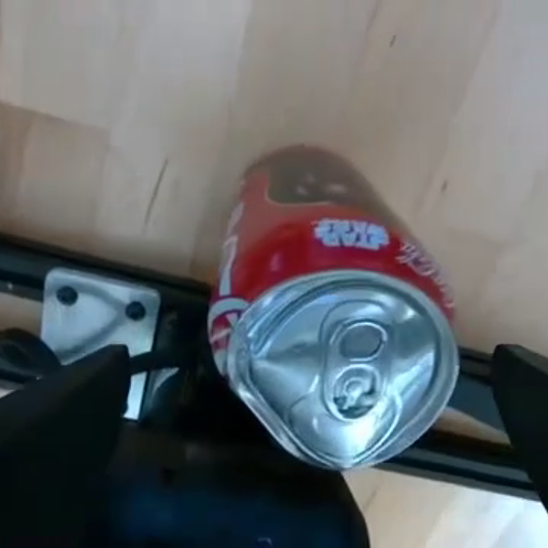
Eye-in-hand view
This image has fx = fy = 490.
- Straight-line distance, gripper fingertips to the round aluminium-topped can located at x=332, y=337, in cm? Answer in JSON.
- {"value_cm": 1.1}
